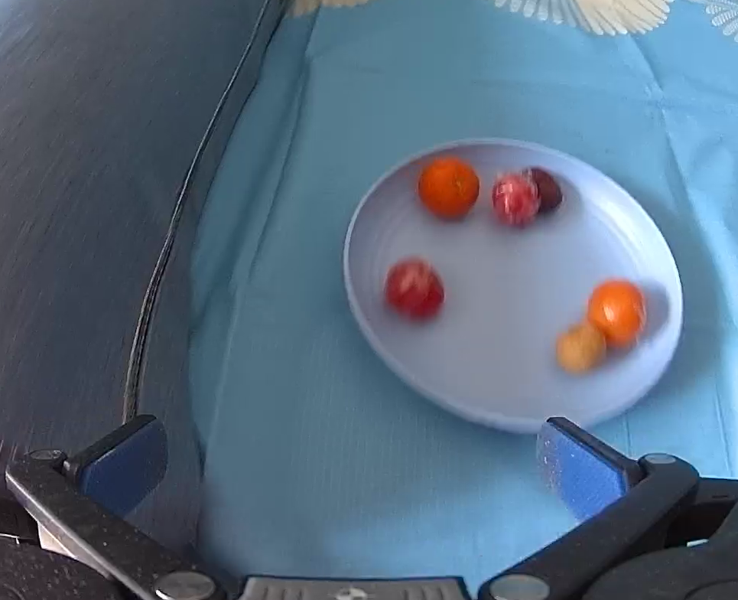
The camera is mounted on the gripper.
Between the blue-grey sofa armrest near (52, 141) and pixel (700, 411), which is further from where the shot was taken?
pixel (700, 411)
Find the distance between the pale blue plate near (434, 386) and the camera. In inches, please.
11.3
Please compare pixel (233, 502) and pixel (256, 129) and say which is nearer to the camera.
pixel (233, 502)
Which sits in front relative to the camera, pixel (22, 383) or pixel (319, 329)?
pixel (22, 383)
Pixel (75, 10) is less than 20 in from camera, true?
Yes.
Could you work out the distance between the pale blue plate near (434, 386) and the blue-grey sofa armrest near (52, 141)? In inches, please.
8.5
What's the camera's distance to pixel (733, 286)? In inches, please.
12.9
